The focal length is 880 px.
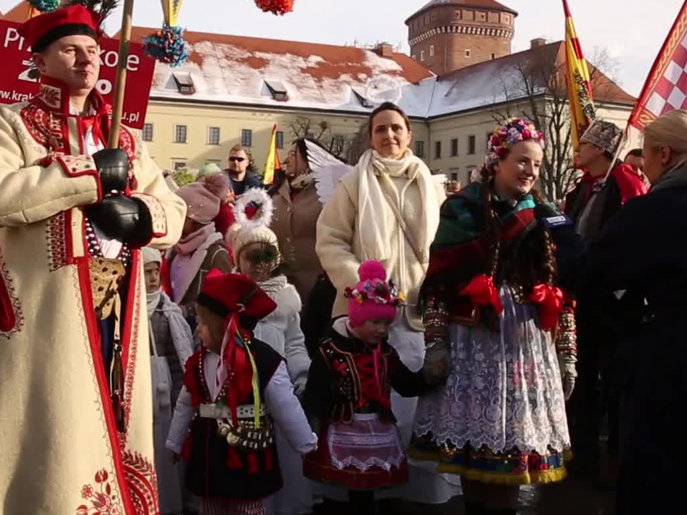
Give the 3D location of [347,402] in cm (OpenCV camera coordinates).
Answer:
(1, 69, 425)

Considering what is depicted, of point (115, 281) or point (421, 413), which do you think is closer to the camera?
point (115, 281)

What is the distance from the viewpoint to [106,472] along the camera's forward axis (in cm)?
260

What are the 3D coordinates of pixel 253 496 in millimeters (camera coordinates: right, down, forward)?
(-408, 1076, 4020)

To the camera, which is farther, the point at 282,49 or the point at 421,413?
the point at 282,49

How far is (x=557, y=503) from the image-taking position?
553cm

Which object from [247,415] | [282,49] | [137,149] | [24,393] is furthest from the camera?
[282,49]

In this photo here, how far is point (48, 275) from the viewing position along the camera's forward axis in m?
2.59

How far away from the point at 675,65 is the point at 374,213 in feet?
9.52

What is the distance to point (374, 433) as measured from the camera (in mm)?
4244

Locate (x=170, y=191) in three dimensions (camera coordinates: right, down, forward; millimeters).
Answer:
(-612, -234, 3084)

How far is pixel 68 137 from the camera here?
2.79 meters

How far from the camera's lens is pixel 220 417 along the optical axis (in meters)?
4.12

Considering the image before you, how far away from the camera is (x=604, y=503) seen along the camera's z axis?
17.9 feet

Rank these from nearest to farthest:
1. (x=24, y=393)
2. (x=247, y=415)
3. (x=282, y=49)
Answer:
(x=24, y=393)
(x=247, y=415)
(x=282, y=49)

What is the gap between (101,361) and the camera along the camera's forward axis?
263 cm

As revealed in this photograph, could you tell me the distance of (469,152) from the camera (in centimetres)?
5615

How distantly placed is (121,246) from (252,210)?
305 cm

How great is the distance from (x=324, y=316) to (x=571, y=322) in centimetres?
145

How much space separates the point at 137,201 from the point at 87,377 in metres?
0.55

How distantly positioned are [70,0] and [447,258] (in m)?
2.54

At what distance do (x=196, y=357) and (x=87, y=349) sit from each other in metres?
1.73
